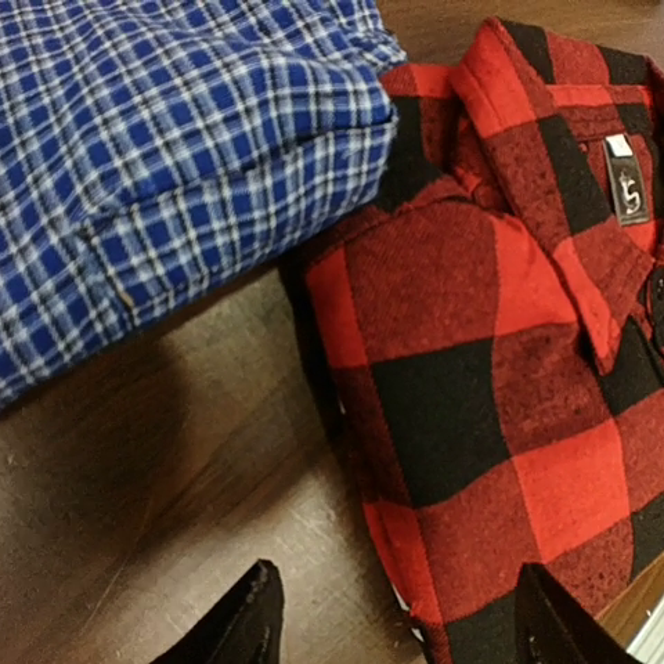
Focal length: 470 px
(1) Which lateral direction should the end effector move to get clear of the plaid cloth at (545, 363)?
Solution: left
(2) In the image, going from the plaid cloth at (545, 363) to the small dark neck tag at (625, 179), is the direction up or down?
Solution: up
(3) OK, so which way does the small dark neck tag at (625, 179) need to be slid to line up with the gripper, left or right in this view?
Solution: left
